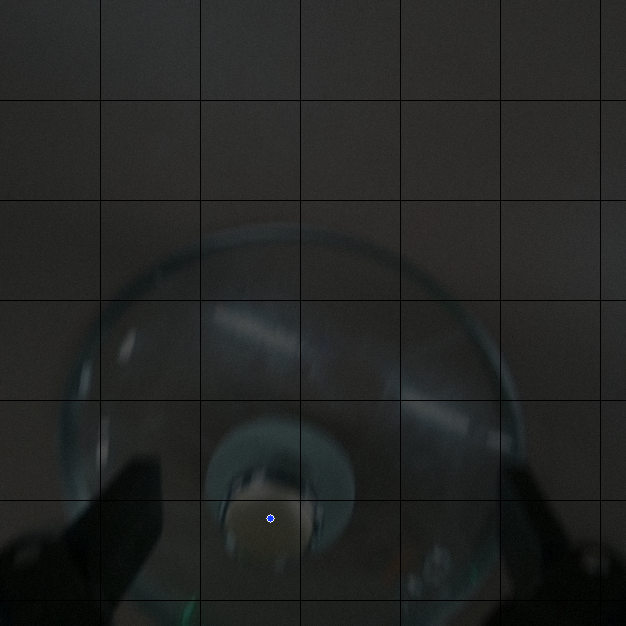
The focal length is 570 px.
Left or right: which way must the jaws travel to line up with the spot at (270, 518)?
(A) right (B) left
B
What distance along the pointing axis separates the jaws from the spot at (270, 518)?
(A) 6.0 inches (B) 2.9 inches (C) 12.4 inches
B
